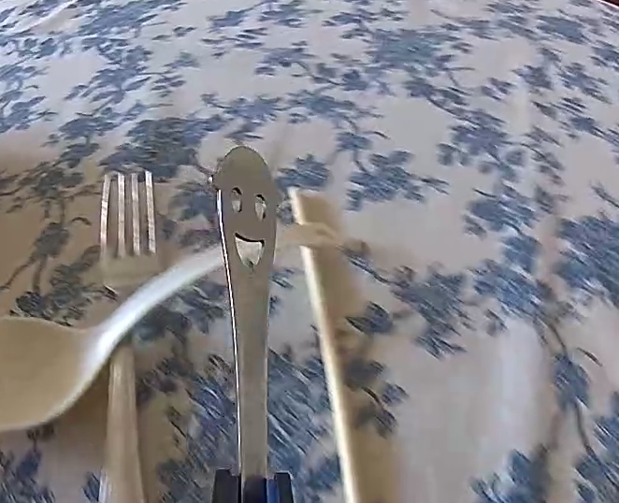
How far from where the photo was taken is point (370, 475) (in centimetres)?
17.7

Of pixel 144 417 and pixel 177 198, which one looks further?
pixel 177 198

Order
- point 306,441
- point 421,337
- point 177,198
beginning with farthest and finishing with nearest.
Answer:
1. point 177,198
2. point 421,337
3. point 306,441

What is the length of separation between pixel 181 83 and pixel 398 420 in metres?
0.251

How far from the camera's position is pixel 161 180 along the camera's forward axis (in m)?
0.277

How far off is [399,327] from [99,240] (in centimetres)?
13.6

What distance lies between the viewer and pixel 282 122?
316 mm

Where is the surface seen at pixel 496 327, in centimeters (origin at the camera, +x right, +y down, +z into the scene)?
(7.6, 2.9, 22.2)

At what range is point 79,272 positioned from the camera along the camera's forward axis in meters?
0.233

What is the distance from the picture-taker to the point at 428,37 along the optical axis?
1.354 ft

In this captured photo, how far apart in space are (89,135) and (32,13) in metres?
0.253

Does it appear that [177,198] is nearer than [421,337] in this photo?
No

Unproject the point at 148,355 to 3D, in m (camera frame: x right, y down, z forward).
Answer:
(-0.060, 0.038, 0.205)

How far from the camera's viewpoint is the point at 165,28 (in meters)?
0.412

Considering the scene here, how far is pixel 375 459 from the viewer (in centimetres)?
18.1

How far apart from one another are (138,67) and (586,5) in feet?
1.548

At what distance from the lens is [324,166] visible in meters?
0.288

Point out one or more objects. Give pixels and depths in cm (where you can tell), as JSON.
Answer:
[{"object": "smiley-face handle", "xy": [251, 299]}, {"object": "metal fork", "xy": [123, 412], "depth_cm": 18.7}, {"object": "pale chopstick", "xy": [335, 355], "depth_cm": 20.6}, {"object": "white ladle-like spoon", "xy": [17, 374], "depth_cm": 18.0}]
